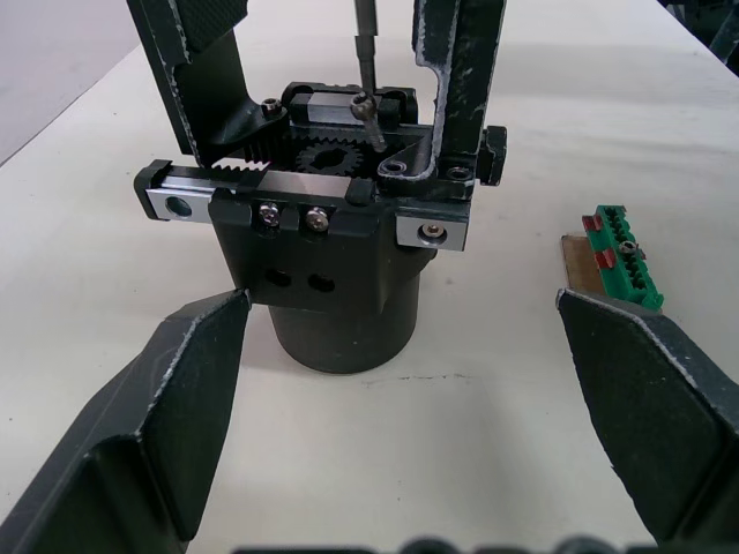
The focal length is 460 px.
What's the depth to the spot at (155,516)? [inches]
2.4 in or so.
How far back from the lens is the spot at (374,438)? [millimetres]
Close to 119 mm.
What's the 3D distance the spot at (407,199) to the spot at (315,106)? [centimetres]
Around 4.1 cm.
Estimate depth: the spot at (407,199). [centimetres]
Somewhere near 9.1 cm.
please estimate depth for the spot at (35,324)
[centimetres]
About 15.0 cm.
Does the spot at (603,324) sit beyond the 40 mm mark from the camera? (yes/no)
Yes.
